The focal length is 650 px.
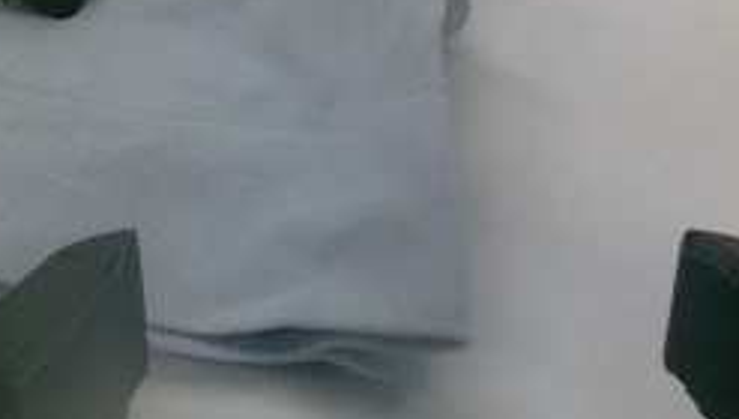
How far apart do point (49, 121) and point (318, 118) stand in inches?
2.92

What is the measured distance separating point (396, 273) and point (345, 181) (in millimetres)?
30

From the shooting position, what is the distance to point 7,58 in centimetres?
18.8

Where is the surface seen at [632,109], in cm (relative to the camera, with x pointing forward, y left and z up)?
(21.2, -8.4, 3.2)

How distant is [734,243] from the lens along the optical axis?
9.0cm

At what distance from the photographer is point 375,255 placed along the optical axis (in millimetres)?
152

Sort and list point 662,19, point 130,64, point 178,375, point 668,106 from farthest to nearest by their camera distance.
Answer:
point 662,19 > point 668,106 > point 130,64 > point 178,375

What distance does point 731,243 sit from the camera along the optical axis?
9.0 cm

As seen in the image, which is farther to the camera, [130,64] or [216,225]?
[130,64]

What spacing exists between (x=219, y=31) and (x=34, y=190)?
0.235 feet

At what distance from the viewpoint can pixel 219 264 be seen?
160mm

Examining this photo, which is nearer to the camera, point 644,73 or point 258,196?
point 258,196

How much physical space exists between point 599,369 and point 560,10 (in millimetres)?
148

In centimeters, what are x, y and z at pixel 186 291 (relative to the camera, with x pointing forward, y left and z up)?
(15.7, 4.5, -2.0)

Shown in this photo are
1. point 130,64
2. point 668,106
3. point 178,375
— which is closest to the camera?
point 178,375

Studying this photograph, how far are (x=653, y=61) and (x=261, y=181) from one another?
0.145 meters

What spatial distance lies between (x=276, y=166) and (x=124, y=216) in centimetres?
4.1

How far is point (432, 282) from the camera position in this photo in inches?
5.78

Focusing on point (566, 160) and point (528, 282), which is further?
point (566, 160)

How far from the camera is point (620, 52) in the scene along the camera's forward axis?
231 millimetres

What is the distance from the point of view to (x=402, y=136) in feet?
0.553

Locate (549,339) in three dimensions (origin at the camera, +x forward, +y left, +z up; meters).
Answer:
(0.161, -0.044, -0.032)

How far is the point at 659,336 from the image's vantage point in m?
0.160
